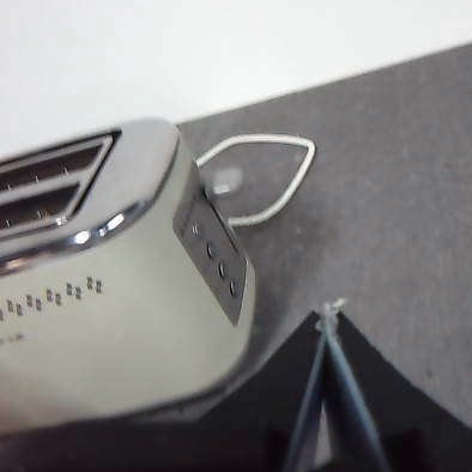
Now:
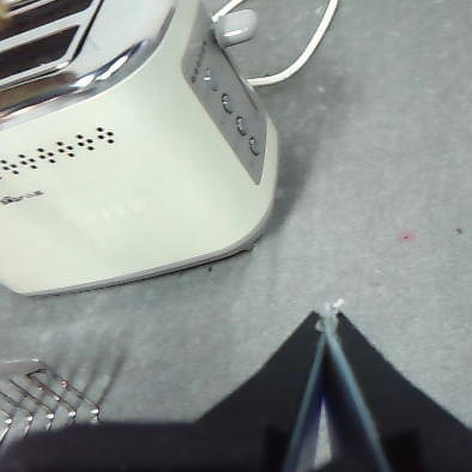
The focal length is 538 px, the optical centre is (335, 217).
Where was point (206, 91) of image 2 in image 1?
[193, 241]
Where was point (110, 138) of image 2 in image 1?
[99, 287]
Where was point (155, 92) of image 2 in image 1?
[145, 245]
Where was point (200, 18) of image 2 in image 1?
[192, 176]
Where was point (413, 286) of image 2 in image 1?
hidden
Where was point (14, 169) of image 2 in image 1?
[0, 315]
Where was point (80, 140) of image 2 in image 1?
[69, 289]
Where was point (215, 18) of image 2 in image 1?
[201, 163]
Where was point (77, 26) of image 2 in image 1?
[77, 184]
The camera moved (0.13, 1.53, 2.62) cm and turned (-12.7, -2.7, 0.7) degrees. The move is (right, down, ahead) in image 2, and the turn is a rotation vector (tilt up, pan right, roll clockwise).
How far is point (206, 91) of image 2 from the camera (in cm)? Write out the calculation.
In image 1: (193, 241)
Lens distortion: small
Without the rotation = (193, 241) rotated by (12.7, 2.7, -0.7) degrees = (218, 123)
Disparity in y = 123 - 91 = 32 px
Pixels from centre = 123 - 217 = -94 px
Depth = (focal length × move down - pixels from centre × move ahead) / disparity = (538 × 1.53 - (-94) × 2.62) / 32 = (823.14 - (-246.28)) / 32 = 1069.42 / 32 = 33.4 cm
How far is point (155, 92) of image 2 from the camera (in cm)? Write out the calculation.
In image 1: (145, 245)
Lens distortion: small
Without the rotation = (145, 245) rotated by (12.7, 2.7, -0.7) degrees = (171, 127)
Disparity in y = 127 - 92 = 35 px
Pixels from centre = 127 - 217 = -90 px
Depth = (focal length × move down - pixels from centre × move ahead) / disparity = (538 × 1.53 - (-90) × 2.62) / 35 = (823.14 - (-235.8)) / 35 = 1058.94 / 35 = 30.3 cm
